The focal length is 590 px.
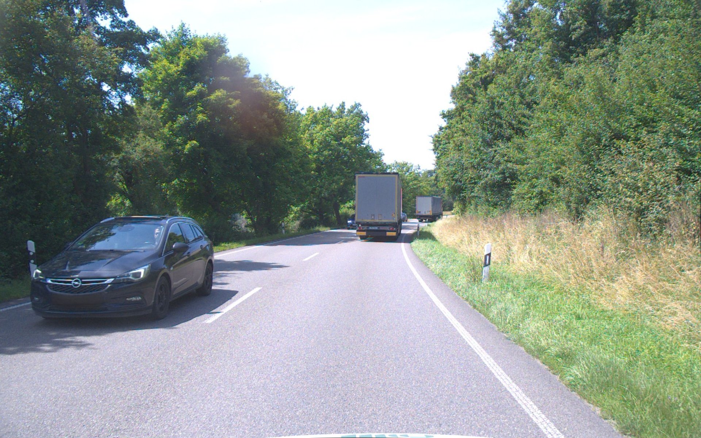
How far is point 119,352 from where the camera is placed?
6.65 meters

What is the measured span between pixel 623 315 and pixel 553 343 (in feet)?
7.58

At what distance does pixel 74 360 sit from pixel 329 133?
56.1 m

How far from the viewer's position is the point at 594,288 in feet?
34.4

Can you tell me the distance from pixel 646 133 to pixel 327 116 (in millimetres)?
51058

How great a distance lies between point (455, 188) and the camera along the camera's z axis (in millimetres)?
51930

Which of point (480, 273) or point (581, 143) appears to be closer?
point (480, 273)

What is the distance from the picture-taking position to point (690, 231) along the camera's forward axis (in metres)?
11.3

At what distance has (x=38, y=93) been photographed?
1464 centimetres

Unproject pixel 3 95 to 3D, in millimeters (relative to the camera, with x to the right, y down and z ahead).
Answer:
(-9585, -3107, 16009)

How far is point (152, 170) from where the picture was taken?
2771 centimetres

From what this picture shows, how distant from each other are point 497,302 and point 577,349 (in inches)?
133

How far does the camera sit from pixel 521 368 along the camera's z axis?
20.3 ft

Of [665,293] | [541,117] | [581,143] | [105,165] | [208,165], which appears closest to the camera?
[665,293]

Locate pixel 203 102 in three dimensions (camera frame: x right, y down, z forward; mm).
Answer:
(-8709, -6123, 33643)

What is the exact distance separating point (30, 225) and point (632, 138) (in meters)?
15.7

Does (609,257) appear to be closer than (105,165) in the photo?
Yes

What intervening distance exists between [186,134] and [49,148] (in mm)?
15439

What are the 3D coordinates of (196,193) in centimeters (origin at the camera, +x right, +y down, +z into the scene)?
(-1097, -142, 4040)

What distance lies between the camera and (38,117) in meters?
15.9

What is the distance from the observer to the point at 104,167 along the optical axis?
21.7 meters

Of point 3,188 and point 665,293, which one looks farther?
point 3,188

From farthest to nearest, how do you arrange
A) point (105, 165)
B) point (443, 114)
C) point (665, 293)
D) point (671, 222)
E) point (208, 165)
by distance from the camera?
point (443, 114) → point (208, 165) → point (105, 165) → point (671, 222) → point (665, 293)
